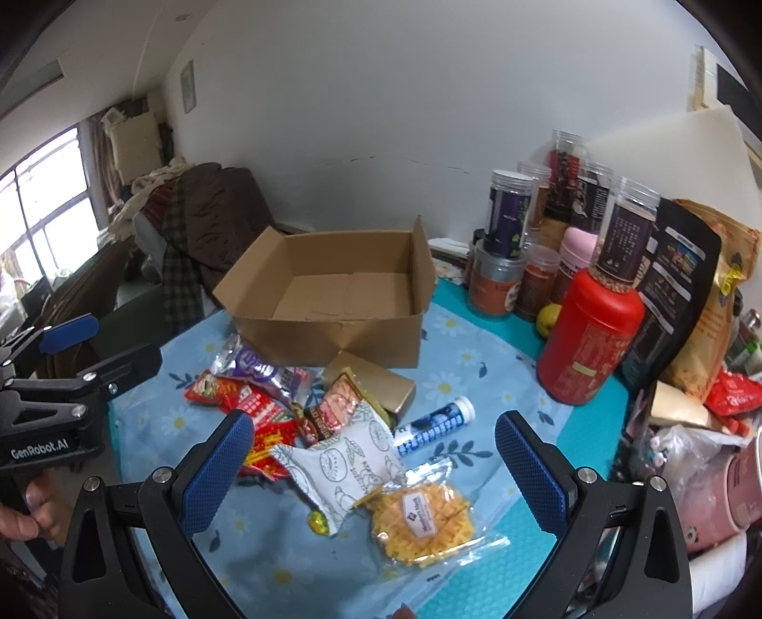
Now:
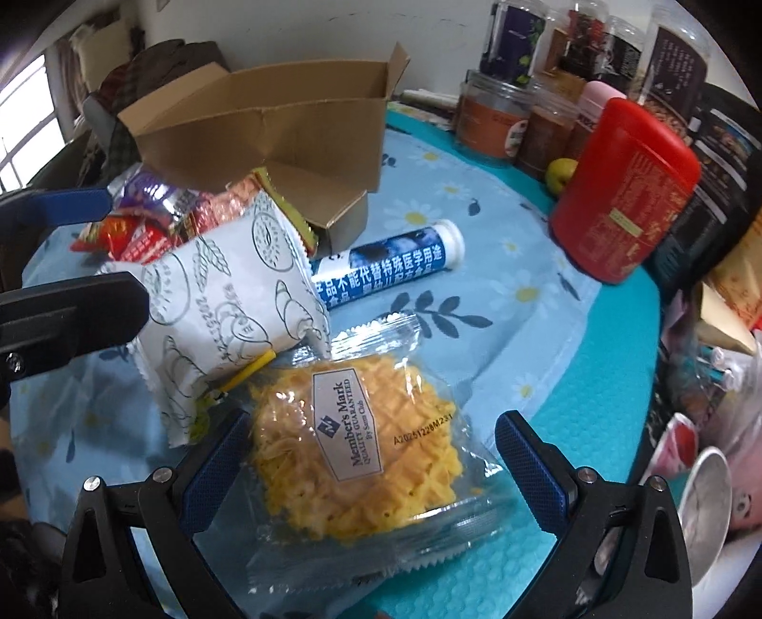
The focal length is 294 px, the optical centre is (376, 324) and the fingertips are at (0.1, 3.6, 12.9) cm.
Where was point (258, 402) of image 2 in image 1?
[375, 510]
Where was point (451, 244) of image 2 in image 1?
[467, 412]
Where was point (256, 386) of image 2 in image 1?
[372, 502]
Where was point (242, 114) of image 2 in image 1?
[327, 323]
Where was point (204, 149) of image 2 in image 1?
[295, 338]
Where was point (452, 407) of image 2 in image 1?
[468, 503]
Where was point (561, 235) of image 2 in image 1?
[543, 379]
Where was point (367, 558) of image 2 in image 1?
[432, 569]
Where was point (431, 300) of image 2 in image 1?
[457, 445]
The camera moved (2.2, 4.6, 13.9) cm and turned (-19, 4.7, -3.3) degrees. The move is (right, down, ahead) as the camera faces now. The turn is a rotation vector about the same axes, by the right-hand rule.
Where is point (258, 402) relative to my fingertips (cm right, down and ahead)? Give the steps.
Same point in image 1: (375, 510)
Lens distortion: too large to triangulate
Estimated depth: about 11.0 cm
Right of the camera: about -4.8 cm
Down from the camera: about 3.2 cm
Offset = (right, down, depth) - fingertips = (-4.8, 3.2, 11.0) - (0.1, 3.6, 12.9) = (-4.9, -0.4, -1.9) cm
Is that point where the fingertips would close? maybe
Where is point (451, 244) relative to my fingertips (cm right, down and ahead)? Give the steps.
Same point in image 1: (467, 412)
Lens distortion: too large to triangulate
Estimated depth: about 17.2 cm
Right of the camera: about 4.7 cm
Down from the camera: about -5.0 cm
Offset = (right, down, depth) - fingertips = (4.7, -5.0, 17.2) - (0.1, 3.6, 12.9) = (4.6, -8.6, 4.3) cm
Is that point where the fingertips would close? no
